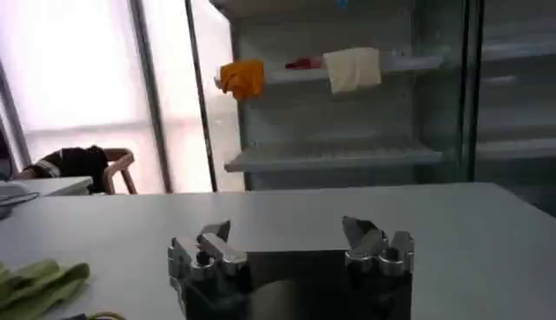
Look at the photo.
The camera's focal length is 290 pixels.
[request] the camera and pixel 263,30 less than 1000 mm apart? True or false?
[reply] false
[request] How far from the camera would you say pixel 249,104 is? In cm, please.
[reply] 156 cm
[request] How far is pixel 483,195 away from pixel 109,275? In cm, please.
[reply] 66 cm
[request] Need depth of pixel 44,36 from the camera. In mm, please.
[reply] 1970 mm
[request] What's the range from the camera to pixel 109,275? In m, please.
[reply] 0.41 m
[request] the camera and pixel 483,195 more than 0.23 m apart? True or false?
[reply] true
